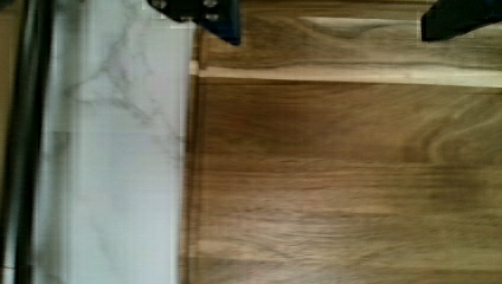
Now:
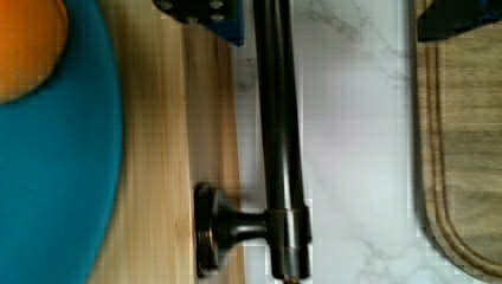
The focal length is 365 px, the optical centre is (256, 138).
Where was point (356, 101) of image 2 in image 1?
[141, 176]
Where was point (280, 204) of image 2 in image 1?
[0, 263]
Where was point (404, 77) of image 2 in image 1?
[181, 158]
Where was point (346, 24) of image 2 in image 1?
[141, 111]
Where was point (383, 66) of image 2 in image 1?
[166, 148]
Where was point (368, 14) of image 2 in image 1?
[160, 105]
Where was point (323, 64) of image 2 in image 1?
[119, 143]
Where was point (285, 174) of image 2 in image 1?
[9, 237]
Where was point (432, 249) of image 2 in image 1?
out of view
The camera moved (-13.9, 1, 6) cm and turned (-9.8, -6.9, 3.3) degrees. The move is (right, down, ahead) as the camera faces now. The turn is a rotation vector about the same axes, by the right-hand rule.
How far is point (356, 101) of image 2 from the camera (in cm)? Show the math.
In image 1: (141, 176)
Lens distortion: small
Without the rotation = (141, 176) rotated by (9.8, 6.9, -3.3) degrees = (189, 118)
Shift in x = 189 - 356 = -167 px
Pixels from centre = 189 - 256 = -67 px
Depth = (focal length × move right - pixels from centre × move ahead) / shift = (365 × (-13.9) - (-67) × 6) / (-167) = (-5073.5 - (-402)) / (-167) = -4671.5 / (-167) = 28.0 cm
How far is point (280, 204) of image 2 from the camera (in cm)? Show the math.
In image 1: (0, 263)
Lens distortion: small
Without the rotation = (0, 263) rotated by (9.8, 6.9, -3.3) degrees = (75, 202)
Shift in x = 75 - 280 = -205 px
Pixels from centre = 75 - 256 = -181 px
Depth = (focal length × move right - pixels from centre × move ahead) / shift = (365 × (-13.9) - (-181) × 6) / (-205) = (-5073.5 - (-1086)) / (-205) = -3987.5 / (-205) = 19.5 cm
